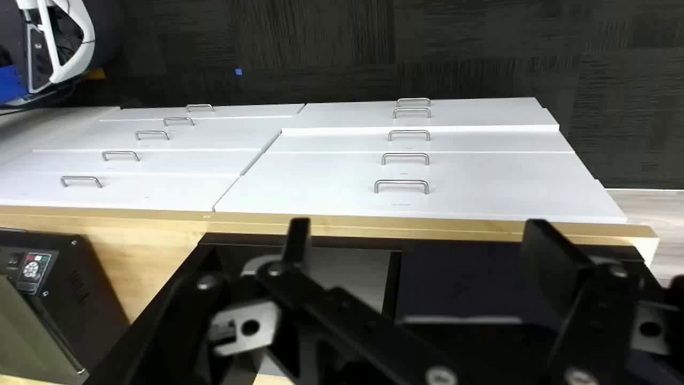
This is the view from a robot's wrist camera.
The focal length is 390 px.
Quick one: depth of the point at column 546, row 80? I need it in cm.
132.7 centimeters
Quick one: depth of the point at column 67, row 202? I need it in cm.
87.4 centimeters
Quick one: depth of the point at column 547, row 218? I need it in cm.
67.6 centimeters
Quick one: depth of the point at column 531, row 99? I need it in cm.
124.5 centimeters
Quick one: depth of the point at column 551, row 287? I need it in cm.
13.9 centimeters
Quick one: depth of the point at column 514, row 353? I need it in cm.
8.7 centimeters
